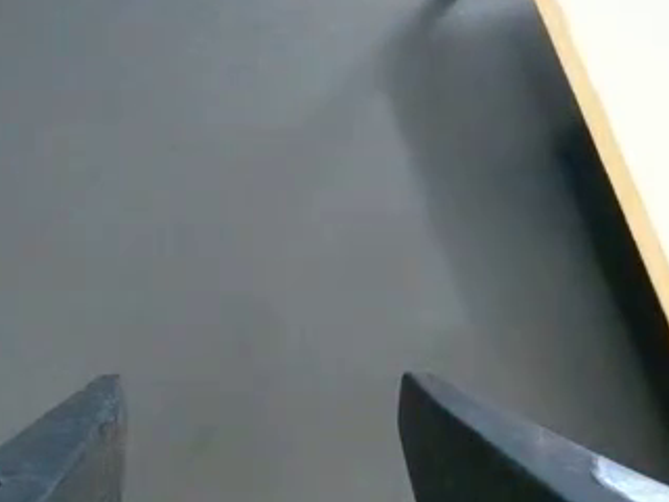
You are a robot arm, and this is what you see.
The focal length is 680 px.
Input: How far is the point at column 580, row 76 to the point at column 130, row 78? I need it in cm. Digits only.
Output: 17.3
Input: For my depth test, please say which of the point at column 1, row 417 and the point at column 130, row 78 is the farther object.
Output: point at column 130, row 78
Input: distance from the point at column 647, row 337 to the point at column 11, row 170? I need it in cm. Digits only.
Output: 26.7
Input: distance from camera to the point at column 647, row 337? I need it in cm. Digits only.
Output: 30.5
